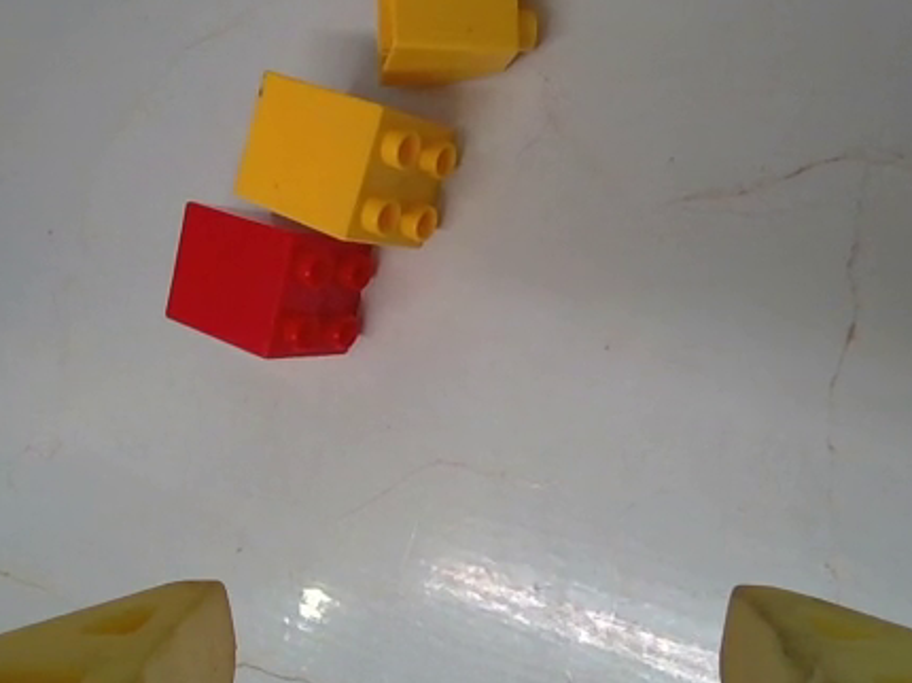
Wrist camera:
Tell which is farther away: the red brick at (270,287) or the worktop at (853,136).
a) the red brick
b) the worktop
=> a
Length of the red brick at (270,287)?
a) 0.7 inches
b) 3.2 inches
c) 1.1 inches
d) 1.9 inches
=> d
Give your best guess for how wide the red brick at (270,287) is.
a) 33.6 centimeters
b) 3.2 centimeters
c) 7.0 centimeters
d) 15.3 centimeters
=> b
